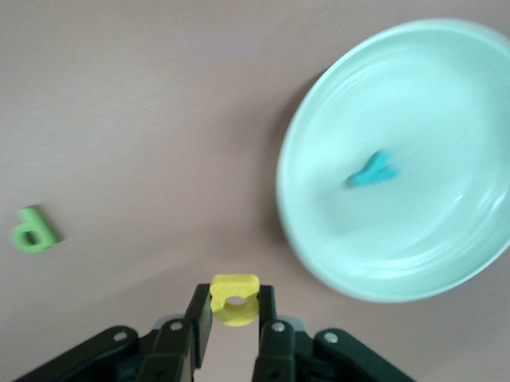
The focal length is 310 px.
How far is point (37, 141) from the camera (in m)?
0.21
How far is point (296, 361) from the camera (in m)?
0.10
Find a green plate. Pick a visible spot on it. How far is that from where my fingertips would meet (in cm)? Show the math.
Where the fingertips would meet: pixel (236, 304), depth ~ 16.4 cm
Green plate: pixel (413, 105), depth ~ 22.6 cm
Forward = object depth - fingertip depth = 22.6 - 16.4 = 6.2 cm
Right of the fingertips ~ 12.6 cm
Down from the fingertips ~ -12.4 cm
Total distance = sqrt(forward**2 + right**2 + down**2) = sqrt(6.2**2 + 12.6**2 + (-12.4)**2) = 18.7 cm
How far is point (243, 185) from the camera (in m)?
0.23
